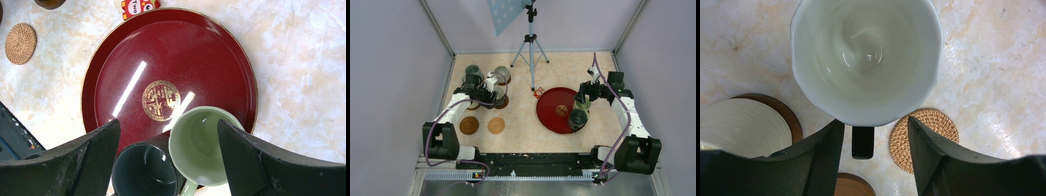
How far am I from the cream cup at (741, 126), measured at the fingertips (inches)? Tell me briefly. Close to 4.7 inches.
